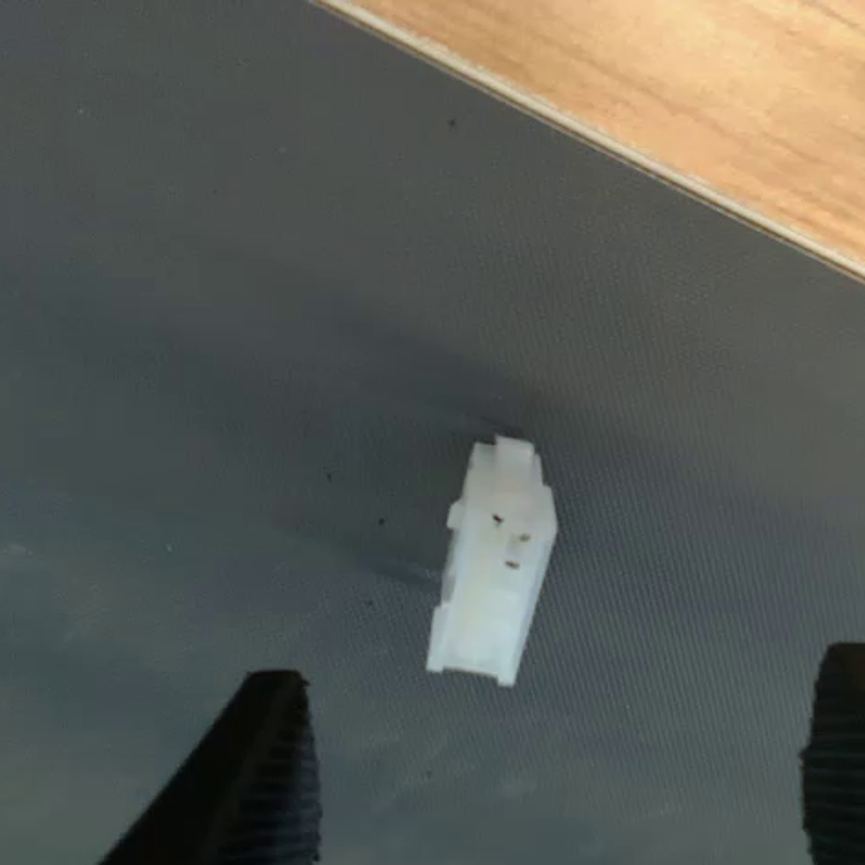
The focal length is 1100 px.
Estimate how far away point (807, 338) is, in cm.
15.5
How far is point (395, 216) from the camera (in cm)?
14.8
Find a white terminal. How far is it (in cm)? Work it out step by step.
Position in the image: (497, 559)
Edge pixels: (474, 674), (517, 441)
Size in pixels = sqrt((517 - 474)^2 + (674 - 441)^2) = 237 px
Physical size ≈ 3.2 cm
Depth = focal length * physical size / size in pixels = 1100 * 3.2 / 237 = 14.9 cm
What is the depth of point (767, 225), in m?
0.149
